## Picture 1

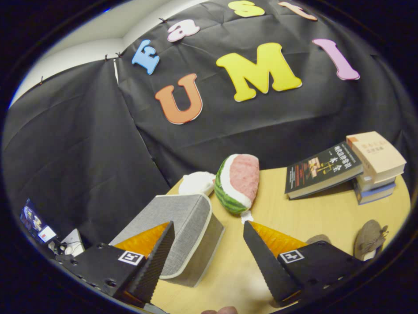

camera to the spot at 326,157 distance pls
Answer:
I'd estimate 370 mm.
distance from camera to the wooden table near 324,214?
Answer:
Approximately 268 mm.
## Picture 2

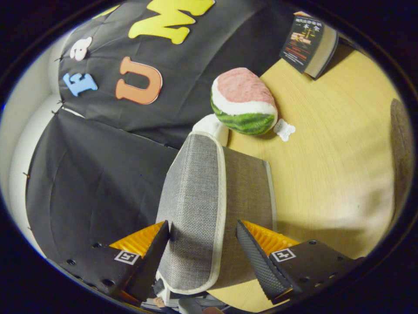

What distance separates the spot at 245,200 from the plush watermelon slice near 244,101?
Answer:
The distance is about 222 mm.
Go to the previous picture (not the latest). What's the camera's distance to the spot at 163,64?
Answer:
Around 716 mm.
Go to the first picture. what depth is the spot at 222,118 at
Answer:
Its depth is about 746 mm.
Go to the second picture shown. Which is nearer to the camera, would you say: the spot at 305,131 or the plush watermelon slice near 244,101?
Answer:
The spot at 305,131 sits closer.
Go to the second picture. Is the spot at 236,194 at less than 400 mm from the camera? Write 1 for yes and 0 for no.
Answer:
1
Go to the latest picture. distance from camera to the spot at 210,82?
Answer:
Estimated at 585 mm.
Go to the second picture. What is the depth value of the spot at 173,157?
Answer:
1010 mm.
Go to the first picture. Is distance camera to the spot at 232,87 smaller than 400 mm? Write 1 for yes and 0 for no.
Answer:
0
